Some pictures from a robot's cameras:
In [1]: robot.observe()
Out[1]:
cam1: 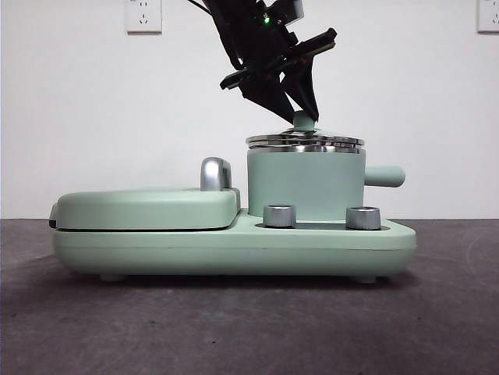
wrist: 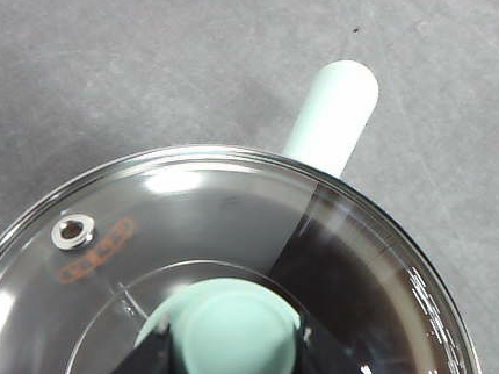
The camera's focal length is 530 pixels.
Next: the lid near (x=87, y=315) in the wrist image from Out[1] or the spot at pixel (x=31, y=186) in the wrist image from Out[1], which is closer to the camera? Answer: the lid near (x=87, y=315) in the wrist image from Out[1]
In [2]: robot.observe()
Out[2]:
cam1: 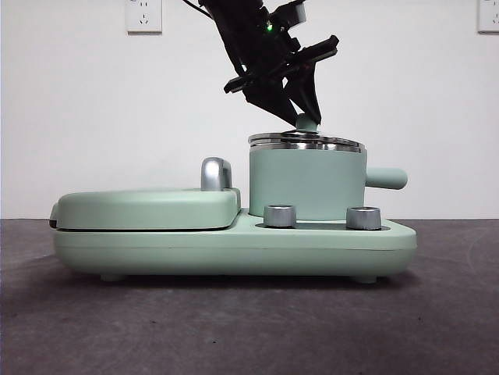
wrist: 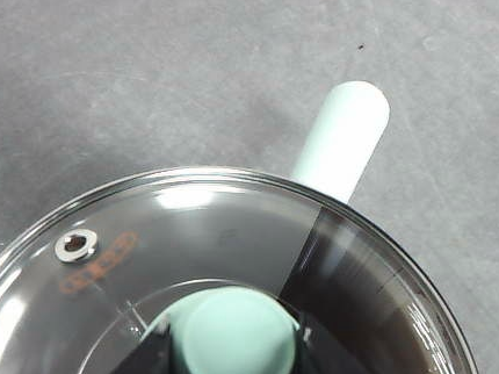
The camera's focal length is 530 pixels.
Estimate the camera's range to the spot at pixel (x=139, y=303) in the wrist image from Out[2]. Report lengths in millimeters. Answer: 177 millimeters
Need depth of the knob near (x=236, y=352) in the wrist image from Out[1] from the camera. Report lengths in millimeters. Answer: 107 millimeters
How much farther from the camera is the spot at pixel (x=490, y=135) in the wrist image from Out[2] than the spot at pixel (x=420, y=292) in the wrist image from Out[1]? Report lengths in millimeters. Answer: 227 millimeters
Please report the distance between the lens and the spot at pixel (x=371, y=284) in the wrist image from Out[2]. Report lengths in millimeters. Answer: 171 millimeters
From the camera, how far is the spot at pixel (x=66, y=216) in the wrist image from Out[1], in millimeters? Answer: 175 millimeters
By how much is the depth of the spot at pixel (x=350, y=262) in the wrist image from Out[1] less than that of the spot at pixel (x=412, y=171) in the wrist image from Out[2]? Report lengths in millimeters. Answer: 198 millimeters
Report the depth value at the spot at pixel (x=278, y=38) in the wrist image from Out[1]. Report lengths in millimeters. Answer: 413 millimeters
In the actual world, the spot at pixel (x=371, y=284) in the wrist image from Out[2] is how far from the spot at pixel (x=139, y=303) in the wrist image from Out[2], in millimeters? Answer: 78 millimeters
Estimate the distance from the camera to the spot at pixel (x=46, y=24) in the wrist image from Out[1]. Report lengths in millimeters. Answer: 391 millimeters
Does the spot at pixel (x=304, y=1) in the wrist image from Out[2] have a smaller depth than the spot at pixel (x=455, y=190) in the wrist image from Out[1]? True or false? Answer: false
